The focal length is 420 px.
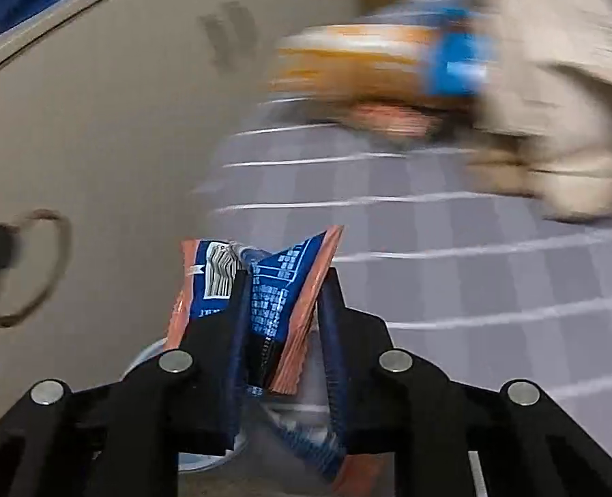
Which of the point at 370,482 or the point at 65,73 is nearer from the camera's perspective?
the point at 370,482

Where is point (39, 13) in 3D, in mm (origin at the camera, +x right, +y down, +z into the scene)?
(-451, -378, 518)

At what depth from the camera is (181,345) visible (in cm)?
8.9

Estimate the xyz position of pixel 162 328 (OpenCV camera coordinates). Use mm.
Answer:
(-319, 188, 901)

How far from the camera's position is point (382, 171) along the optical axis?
21.0cm

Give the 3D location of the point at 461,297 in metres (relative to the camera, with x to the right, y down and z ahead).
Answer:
(0.061, 0.021, 0.158)

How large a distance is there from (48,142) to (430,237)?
1.938ft

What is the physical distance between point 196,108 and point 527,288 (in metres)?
0.729

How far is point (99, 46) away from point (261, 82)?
1.321 feet

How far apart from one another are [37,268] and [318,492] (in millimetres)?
652

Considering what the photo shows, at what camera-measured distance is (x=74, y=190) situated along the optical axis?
0.607m

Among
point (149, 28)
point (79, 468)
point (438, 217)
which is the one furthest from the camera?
point (149, 28)

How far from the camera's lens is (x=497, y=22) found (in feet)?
0.564

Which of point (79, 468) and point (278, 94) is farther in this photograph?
point (278, 94)

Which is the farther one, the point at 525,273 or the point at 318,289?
the point at 525,273

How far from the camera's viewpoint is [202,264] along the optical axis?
0.447 feet

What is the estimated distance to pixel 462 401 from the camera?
74 mm

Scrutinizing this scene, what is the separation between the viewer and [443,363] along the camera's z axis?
0.470 ft

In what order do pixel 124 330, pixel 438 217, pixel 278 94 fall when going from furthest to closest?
pixel 124 330 → pixel 278 94 → pixel 438 217

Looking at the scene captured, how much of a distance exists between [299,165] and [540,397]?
7.11 inches

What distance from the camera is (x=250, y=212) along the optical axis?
213 millimetres

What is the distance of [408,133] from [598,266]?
0.388 feet

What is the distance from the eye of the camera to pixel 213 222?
0.216 metres
